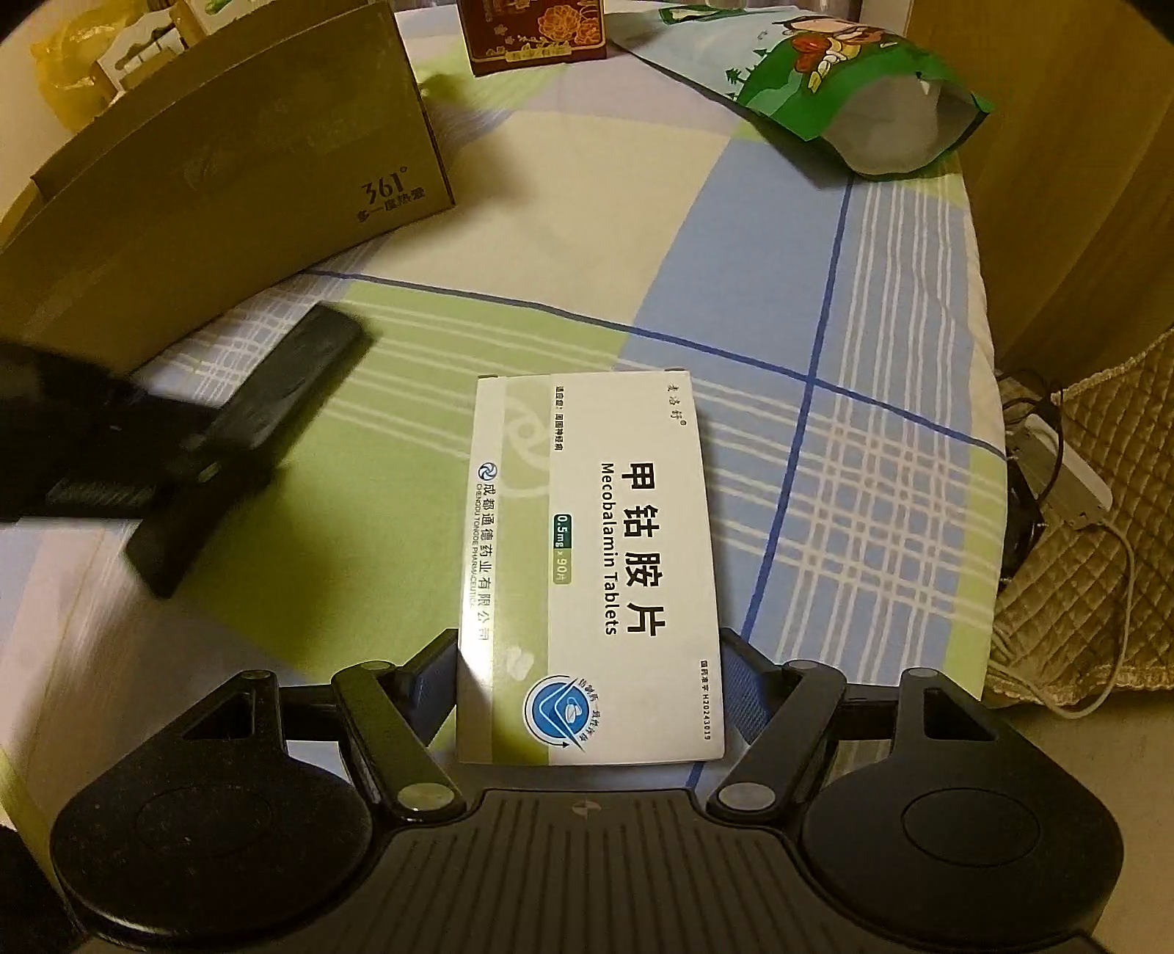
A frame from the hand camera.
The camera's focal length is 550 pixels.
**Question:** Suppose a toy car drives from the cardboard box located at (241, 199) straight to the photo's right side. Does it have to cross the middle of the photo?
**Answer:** yes

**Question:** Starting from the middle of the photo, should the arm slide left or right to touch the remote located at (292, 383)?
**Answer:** left

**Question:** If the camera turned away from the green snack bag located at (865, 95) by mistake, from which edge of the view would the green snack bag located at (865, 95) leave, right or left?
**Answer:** right

